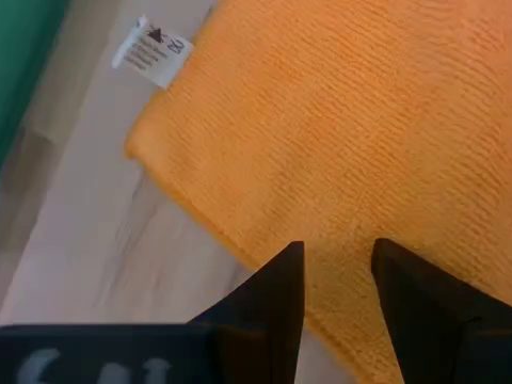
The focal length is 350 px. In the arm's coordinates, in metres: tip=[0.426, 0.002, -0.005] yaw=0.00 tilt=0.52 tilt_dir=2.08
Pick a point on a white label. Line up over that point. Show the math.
White label: at (154, 52)
Where the gripper would land: (337, 256)
Error right in the image ≈ -0.069 m
Error up in the image ≈ 0.076 m
Image right, in the arm's axes = (cos(yaw), sin(yaw)) = (cos(0.00), sin(0.00)) = (1.000, 0.000)
Image up, in the arm's axes = (-sin(yaw), cos(yaw)) = (0.000, 1.000)
Move = error right * image right + error up * image up = -0.069 * (1.000, 0.000) + 0.076 * (0.000, 1.000) = (-0.069, 0.076) m
New position = tip + move = (0.426, 0.002) + (-0.069, 0.076) = (0.357, 0.078) m
Length of the move = sqrt((-0.069)^2 + 0.076^2) = 0.103 m
Already lined up (within 0.02 m)? 0.103 >= 0.02, so no
